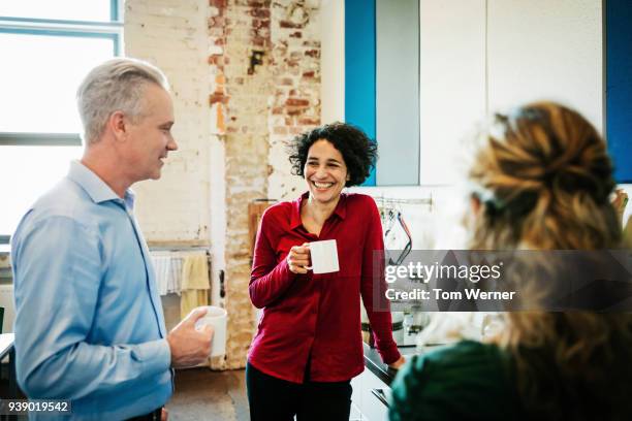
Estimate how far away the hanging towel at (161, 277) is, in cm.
375.2
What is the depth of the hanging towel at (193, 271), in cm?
378.3
